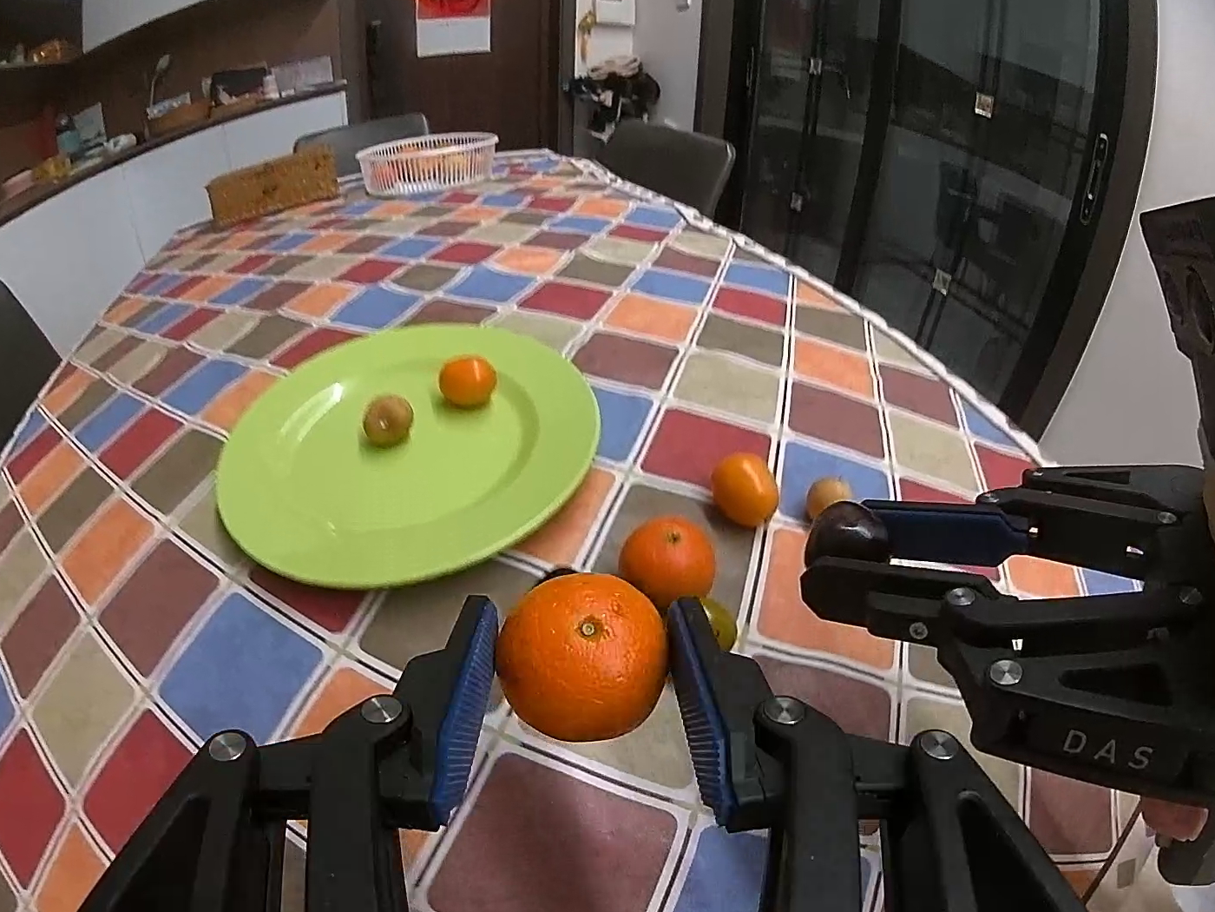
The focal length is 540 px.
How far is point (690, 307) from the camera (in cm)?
44.5
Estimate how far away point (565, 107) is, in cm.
199.3
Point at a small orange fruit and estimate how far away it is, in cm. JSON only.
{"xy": [466, 381], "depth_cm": 30.2}
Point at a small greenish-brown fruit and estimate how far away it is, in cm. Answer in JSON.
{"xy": [389, 421], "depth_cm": 27.8}
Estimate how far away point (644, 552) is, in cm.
21.1
